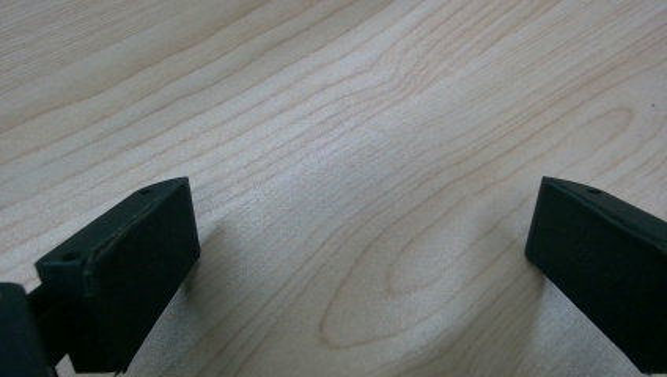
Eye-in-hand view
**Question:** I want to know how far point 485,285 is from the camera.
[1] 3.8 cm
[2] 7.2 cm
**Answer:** [2]

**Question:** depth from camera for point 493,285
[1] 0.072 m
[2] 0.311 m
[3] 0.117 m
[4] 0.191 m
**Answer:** [1]

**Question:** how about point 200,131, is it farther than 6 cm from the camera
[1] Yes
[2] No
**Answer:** [1]

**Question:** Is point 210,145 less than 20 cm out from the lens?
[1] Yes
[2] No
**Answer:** [1]

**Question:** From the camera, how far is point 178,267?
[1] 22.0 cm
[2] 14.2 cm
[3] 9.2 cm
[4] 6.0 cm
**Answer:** [4]

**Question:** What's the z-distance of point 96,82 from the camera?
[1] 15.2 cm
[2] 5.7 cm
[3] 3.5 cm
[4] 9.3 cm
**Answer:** [4]

